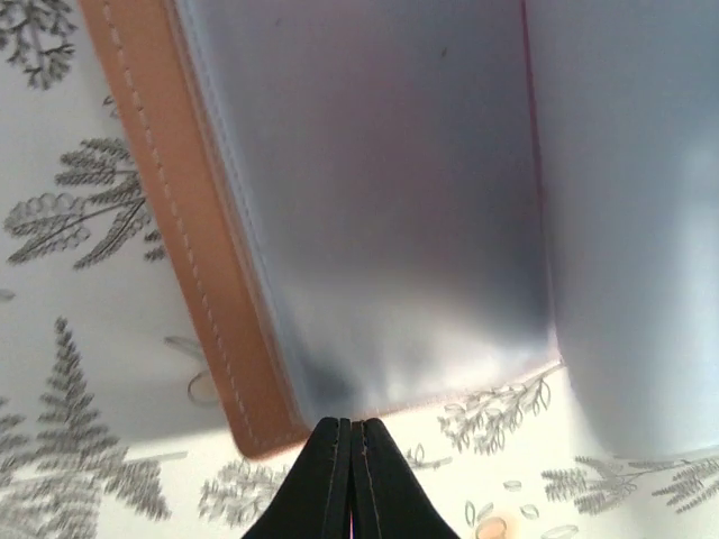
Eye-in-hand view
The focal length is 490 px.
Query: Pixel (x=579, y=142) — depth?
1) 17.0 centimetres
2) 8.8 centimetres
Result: 2
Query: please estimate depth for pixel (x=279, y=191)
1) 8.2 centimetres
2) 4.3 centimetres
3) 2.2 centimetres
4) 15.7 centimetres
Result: 1
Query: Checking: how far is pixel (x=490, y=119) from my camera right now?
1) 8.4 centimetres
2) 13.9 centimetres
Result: 1
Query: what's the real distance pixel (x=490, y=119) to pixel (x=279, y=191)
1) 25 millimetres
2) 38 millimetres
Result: 2
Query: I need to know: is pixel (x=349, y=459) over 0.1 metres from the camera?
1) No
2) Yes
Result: 1
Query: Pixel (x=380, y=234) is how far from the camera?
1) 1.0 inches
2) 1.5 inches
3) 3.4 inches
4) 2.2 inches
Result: 3
